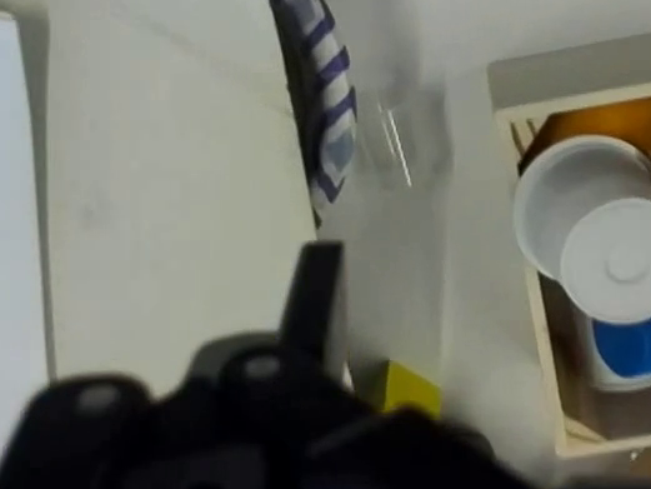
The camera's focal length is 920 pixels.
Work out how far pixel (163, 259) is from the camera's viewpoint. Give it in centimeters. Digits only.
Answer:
31.7
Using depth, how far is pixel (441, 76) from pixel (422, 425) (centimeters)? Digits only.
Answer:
25.5
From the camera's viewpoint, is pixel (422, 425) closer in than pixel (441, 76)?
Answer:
Yes.
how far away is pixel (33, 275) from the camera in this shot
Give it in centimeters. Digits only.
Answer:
32.4
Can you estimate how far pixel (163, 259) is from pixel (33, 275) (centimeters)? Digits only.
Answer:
4.5
